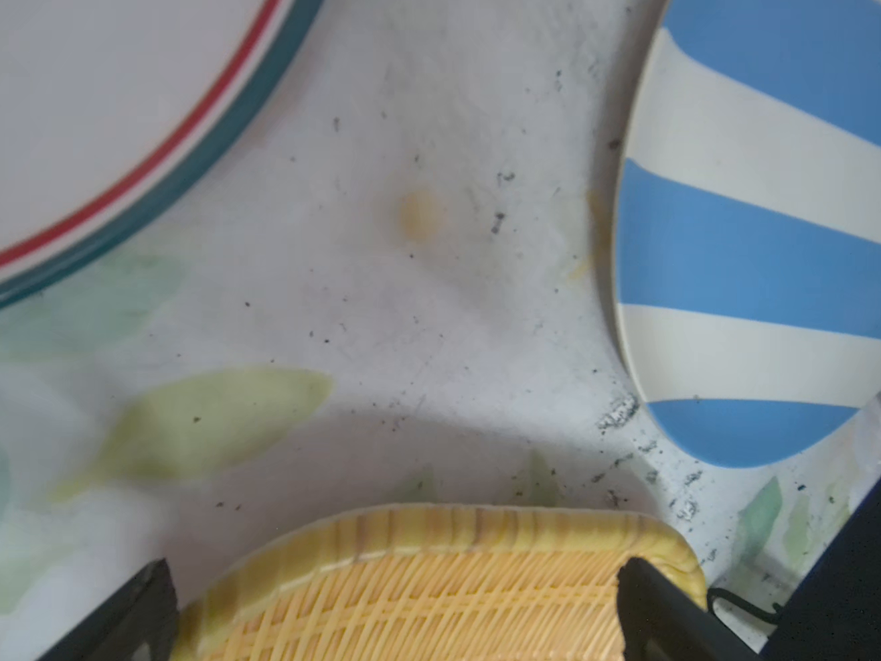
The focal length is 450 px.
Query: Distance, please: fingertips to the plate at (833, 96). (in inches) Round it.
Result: 8
